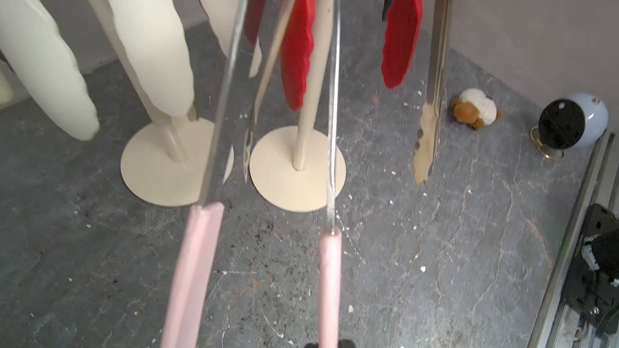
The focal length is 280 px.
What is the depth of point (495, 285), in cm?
37.8
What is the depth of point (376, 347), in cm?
31.7
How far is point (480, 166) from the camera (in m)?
0.471
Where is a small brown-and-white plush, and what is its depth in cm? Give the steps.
Position in the image: (474, 108)
Edges: (462, 92), (485, 126)
Apparent span = √((485 - 462)² + (126 - 92)²) = 41 px
Physical span ≈ 7.0 cm
Distance = focal length × physical span / apparent span = 280 × 7.0 / 41 = 47.8 cm
